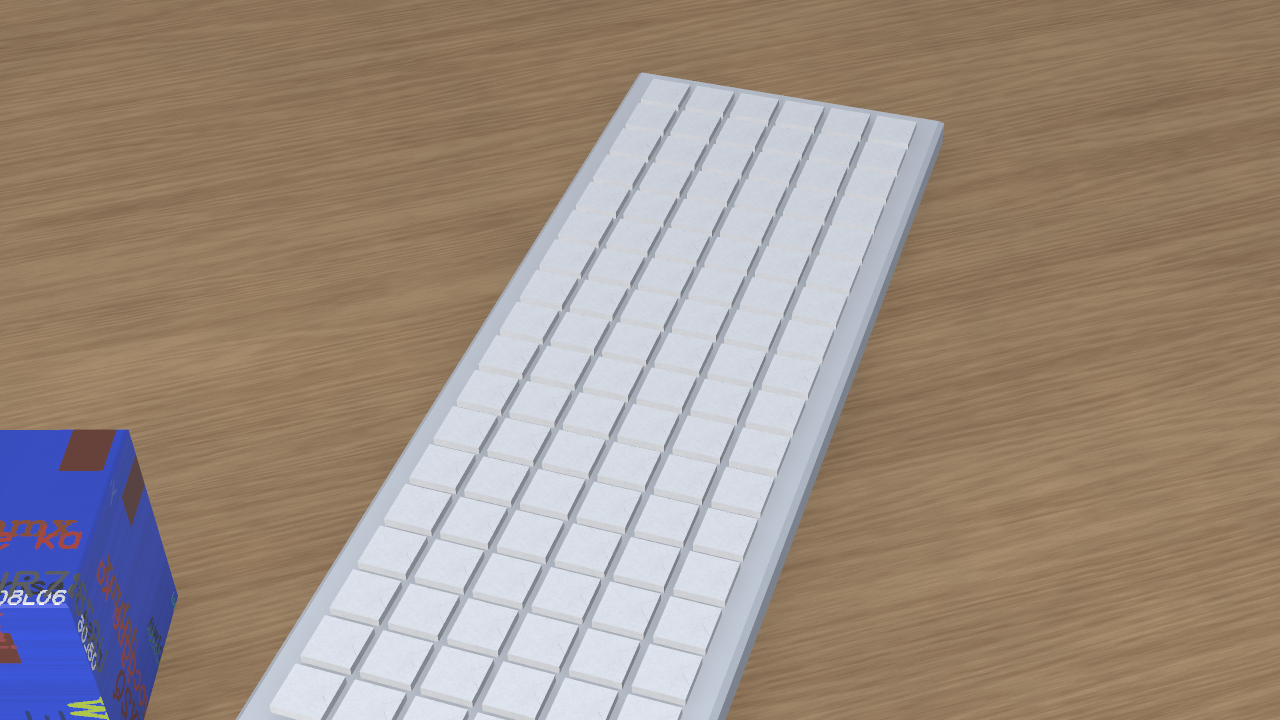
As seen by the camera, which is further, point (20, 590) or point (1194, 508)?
point (1194, 508)

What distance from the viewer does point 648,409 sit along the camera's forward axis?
0.592 meters

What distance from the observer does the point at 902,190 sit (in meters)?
0.685

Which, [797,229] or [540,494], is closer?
[540,494]

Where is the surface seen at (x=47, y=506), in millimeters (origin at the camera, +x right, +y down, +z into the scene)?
(-161, 40, 486)

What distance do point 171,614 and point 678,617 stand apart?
157 mm

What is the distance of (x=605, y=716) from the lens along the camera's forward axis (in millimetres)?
499

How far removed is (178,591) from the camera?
56.0 cm

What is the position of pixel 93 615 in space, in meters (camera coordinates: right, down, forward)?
(-0.146, 0.068, 0.479)

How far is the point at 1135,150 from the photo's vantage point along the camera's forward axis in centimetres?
72.5

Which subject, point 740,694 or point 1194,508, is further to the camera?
point 1194,508

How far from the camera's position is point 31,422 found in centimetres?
62.0

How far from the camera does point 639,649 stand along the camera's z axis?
0.520 m

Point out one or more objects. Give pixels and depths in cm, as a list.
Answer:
- keyboard [624, 428]: 58.5 cm

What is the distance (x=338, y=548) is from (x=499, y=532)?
55 millimetres

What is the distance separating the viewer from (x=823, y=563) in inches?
22.12

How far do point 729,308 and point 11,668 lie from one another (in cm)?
27.3

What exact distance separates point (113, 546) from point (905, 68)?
421mm
